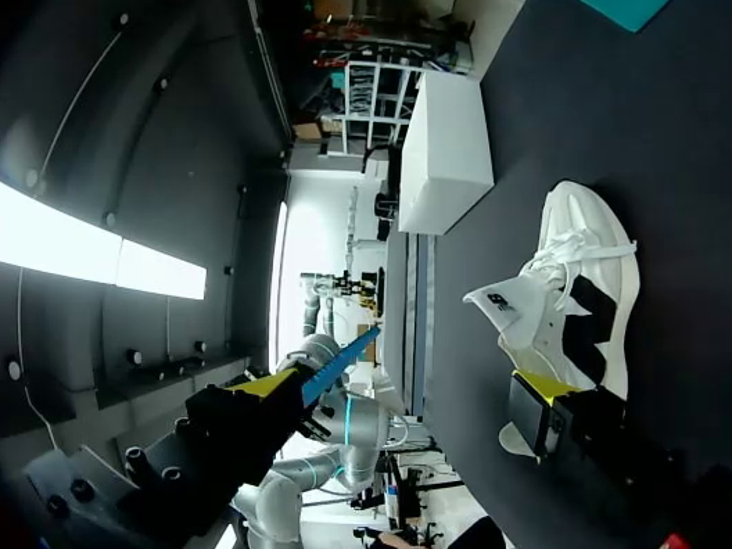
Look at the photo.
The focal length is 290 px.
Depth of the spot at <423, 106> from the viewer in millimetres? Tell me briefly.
571 mm or so.
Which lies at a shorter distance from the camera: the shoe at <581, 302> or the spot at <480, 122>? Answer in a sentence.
The shoe at <581, 302> is closest.
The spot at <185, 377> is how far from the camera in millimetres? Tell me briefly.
Close to 2788 mm.
